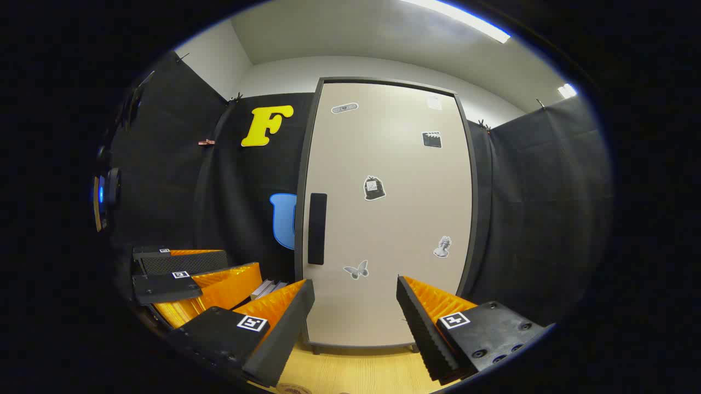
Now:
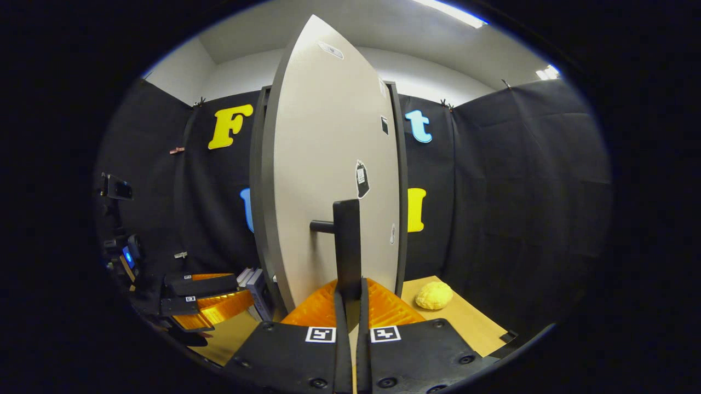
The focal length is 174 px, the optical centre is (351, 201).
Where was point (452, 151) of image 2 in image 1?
[490, 174]
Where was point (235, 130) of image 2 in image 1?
[273, 130]
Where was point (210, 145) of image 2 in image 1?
[243, 142]
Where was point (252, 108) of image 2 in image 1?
[293, 109]
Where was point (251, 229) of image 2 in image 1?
[276, 236]
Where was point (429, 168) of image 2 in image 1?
hidden
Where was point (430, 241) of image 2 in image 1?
hidden
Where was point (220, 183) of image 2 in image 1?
[249, 182]
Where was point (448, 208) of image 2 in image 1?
[483, 232]
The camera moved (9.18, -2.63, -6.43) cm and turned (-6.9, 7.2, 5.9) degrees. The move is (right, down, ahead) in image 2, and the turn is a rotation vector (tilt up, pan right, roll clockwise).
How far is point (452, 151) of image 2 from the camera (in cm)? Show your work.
Same point in image 1: (490, 174)
Lens distortion: too large to triangulate
Depth by eye: about 112.5 cm
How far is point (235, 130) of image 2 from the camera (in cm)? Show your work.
Same point in image 1: (273, 130)
Lens distortion: too large to triangulate
Depth by eye: about 79.4 cm
